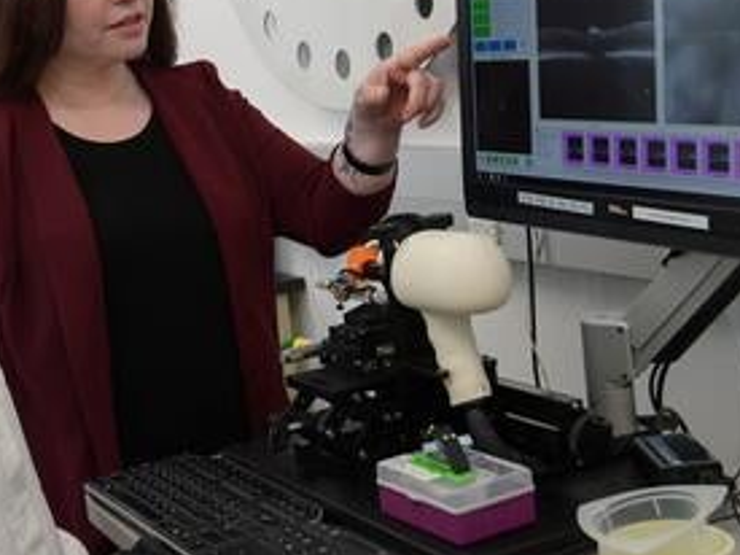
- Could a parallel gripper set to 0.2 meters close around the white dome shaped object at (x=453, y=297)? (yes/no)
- yes
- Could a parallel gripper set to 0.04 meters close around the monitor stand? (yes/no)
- no
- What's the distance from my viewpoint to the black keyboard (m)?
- 2.08 meters
